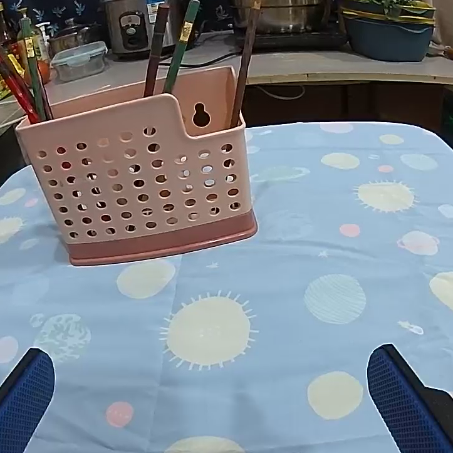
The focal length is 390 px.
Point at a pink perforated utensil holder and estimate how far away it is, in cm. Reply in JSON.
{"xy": [140, 178], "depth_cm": 31.2}
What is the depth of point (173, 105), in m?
0.276
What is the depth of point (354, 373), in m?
0.233
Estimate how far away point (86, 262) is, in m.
0.362
